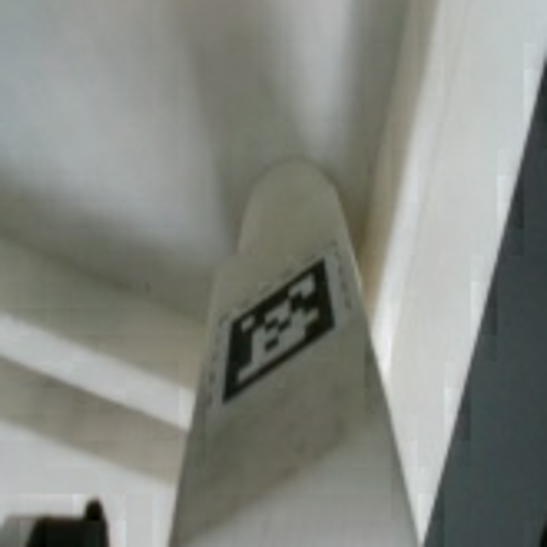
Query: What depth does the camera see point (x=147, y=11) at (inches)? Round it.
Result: 6in
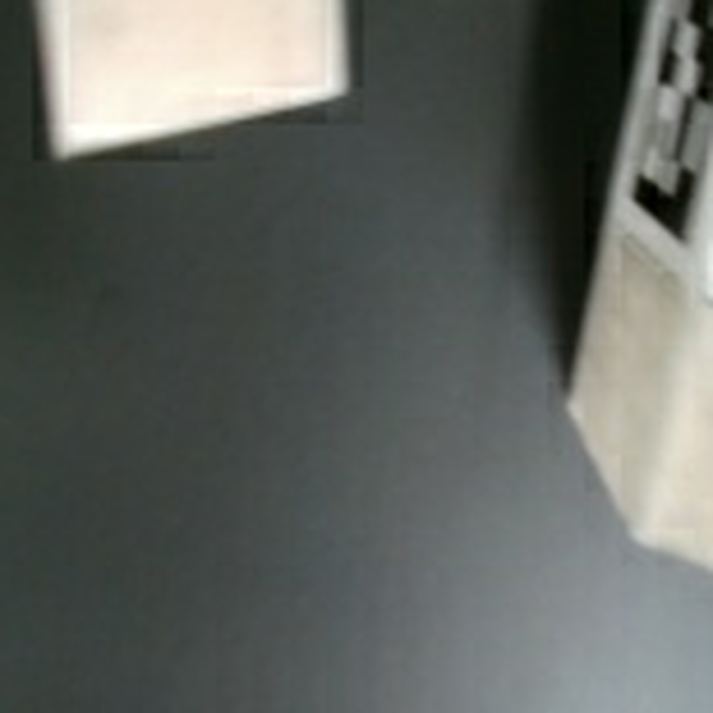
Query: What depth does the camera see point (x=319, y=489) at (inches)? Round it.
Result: 5in
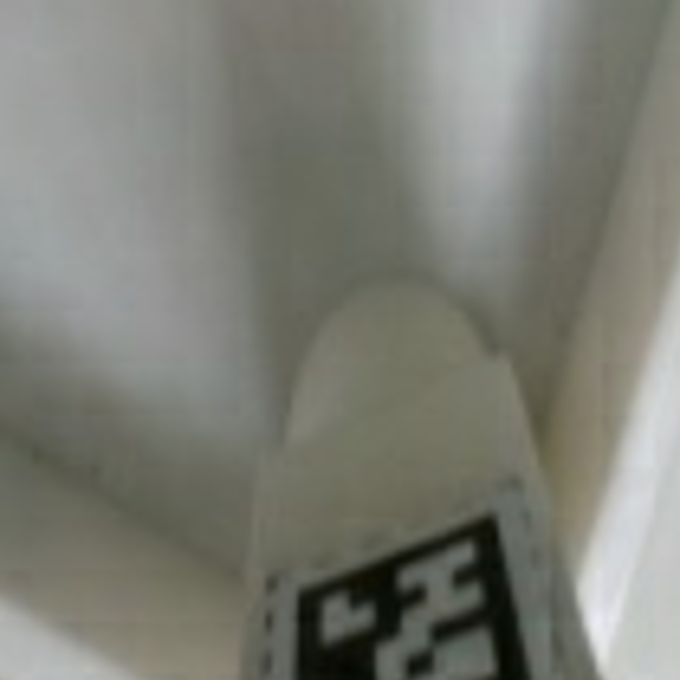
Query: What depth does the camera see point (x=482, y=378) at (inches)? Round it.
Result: 5in
